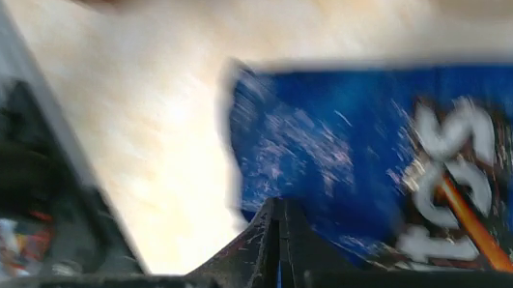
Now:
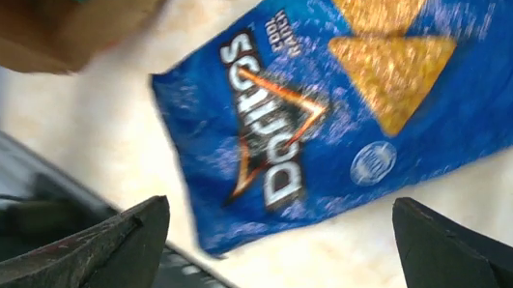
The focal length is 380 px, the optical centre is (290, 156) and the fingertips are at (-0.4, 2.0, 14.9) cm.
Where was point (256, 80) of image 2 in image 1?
[469, 226]
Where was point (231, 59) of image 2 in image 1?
[435, 149]
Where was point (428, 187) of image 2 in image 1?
out of view
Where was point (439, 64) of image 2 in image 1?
out of view
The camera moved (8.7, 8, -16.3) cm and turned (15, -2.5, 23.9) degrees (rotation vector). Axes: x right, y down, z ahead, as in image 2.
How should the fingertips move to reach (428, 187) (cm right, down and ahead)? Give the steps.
Same point in image 1: out of view, so can't triangulate
Depth by eye ≈ 23.4 cm
Right of the camera = (x - centre x) × depth / focal length = (428 - 290) × 23.4 / 380 = 8.5 cm
Down from the camera = (y - centre y) × depth / focal length = (187 - 156) × 23.4 / 380 = 1.9 cm
From the fingertips = (right, down, depth) - fingertips = (8.5, 1.9, 23.4) - (-0.4, 2.0, 14.9) = (8.9, -0.1, 8.5) cm
Between the fingers? no
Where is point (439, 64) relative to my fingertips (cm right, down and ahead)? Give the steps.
Same point in image 1: out of view, so can't triangulate
Depth by eye ≈ 22.2 cm
Right of the camera = (x - centre x) × depth / focal length = (439 - 290) × 22.2 / 380 = 8.7 cm
Down from the camera = (y - centre y) × depth / focal length = (64 - 156) × 22.2 / 380 = -5.4 cm
From the fingertips = (right, down, depth) - fingertips = (8.7, -5.4, 22.2) - (-0.4, 2.0, 14.9) = (9.1, -7.4, 7.3) cm
Between the fingers? no
